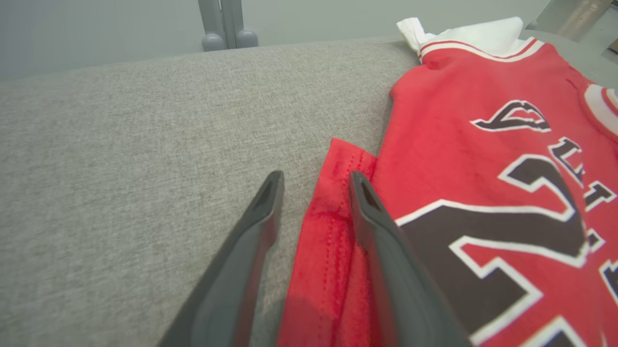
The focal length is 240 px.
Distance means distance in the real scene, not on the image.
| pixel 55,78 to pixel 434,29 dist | 0.759 m |
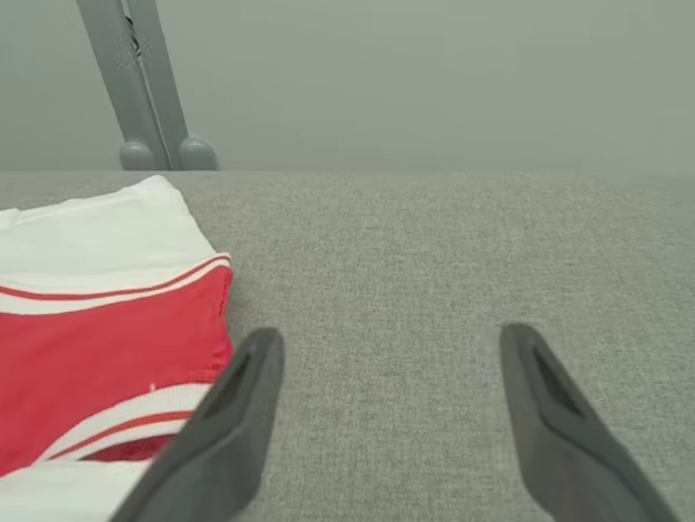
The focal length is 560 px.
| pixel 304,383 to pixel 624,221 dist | 0.196 m |
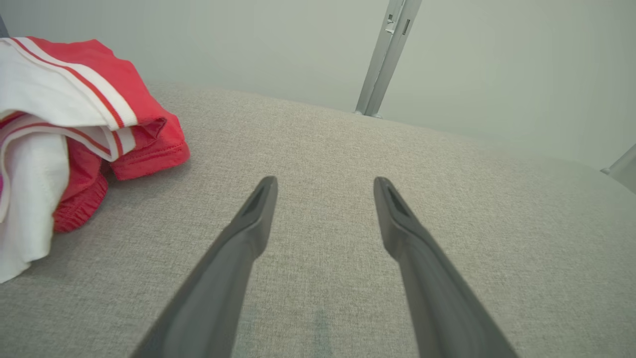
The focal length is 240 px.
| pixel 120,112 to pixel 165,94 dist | 0.230 m |
